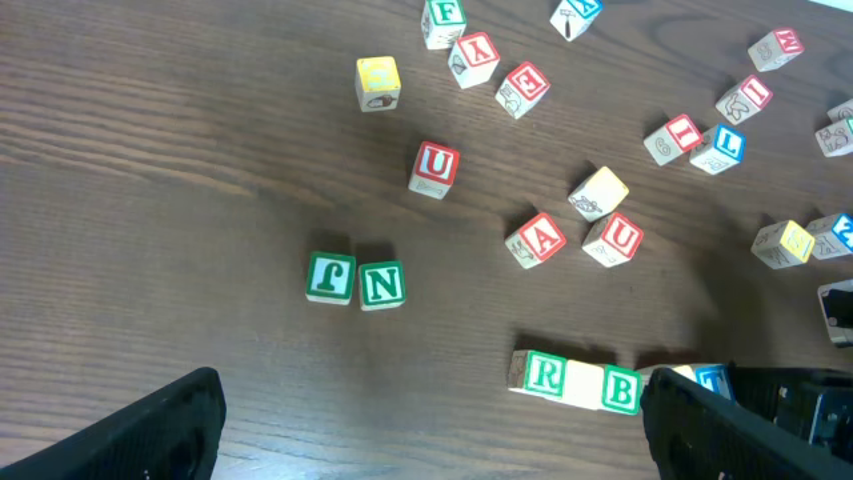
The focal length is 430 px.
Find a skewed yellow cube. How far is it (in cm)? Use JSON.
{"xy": [377, 78], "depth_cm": 33.9}
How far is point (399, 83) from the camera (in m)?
0.34
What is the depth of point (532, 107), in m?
0.40
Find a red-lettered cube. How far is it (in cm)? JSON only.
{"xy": [537, 239], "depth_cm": 33.1}
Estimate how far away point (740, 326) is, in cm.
38.4
